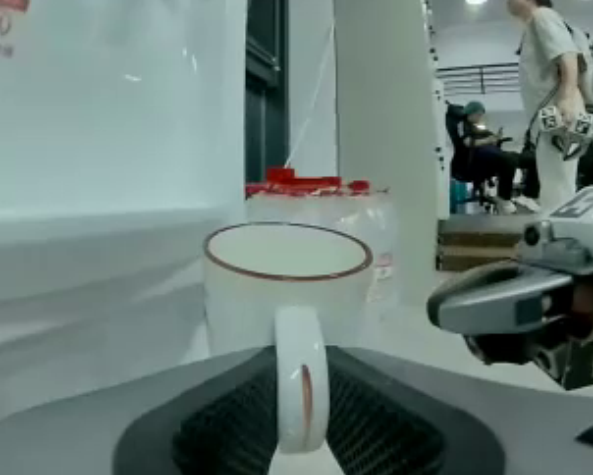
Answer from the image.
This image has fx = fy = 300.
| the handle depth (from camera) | 4 inches |
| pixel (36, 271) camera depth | 5 inches |
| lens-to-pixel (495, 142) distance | 103 inches |
